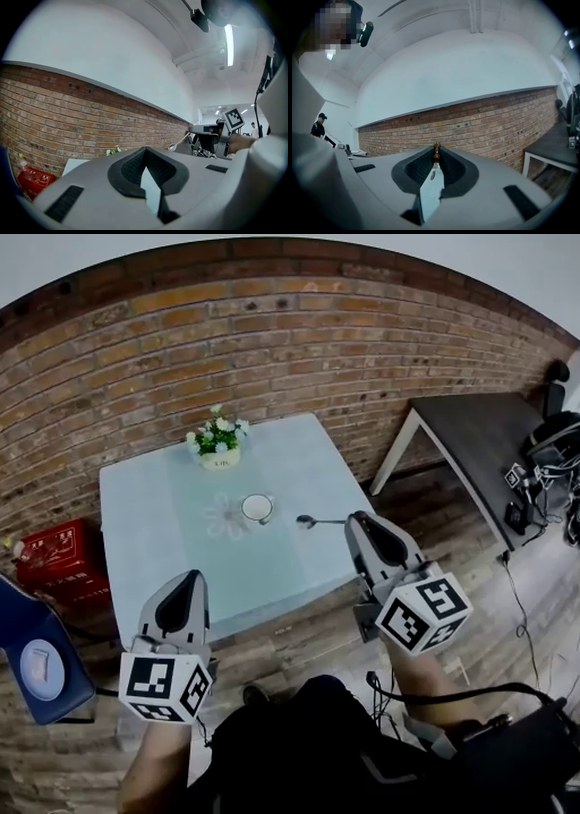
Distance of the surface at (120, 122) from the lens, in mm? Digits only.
681

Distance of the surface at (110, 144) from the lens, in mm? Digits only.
599

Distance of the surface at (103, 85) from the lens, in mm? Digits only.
485

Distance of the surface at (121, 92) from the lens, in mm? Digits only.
601

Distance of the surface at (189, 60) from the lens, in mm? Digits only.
1206

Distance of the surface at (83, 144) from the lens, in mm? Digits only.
444

